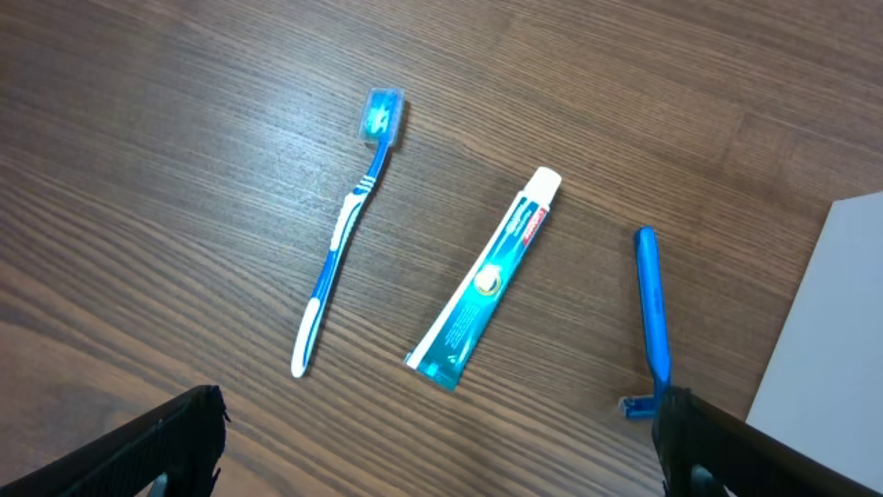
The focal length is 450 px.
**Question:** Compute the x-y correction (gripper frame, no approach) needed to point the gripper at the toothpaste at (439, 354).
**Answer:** 0.1 centimetres left, then 10.2 centimetres down.

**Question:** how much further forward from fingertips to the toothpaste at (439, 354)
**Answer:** 14.3 centimetres.

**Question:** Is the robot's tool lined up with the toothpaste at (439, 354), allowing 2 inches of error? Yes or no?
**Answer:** No.

